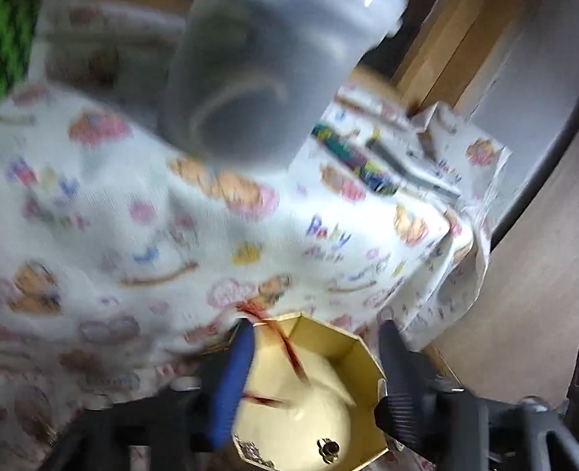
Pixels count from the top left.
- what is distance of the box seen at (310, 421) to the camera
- ~192 mm.
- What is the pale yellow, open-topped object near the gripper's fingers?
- A small container
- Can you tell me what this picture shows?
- A black gripper reaches toward a pale yellow container holding a few small items, on a white cloth printed with colourful cartoon figures, with a grey translucent tub and a slim pen-like object further back.
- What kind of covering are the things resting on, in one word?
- Tablecloth
